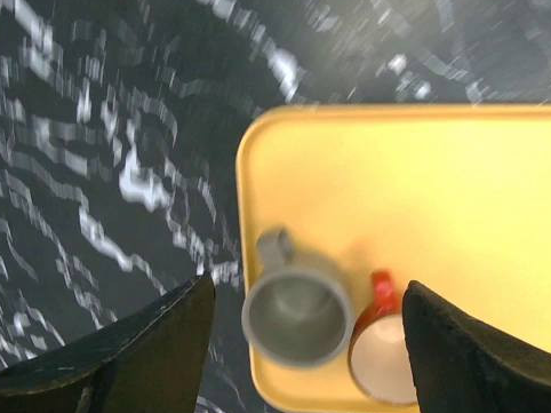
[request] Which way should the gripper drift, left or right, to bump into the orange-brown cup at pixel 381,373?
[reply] right
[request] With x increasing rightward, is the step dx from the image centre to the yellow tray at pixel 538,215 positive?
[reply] yes
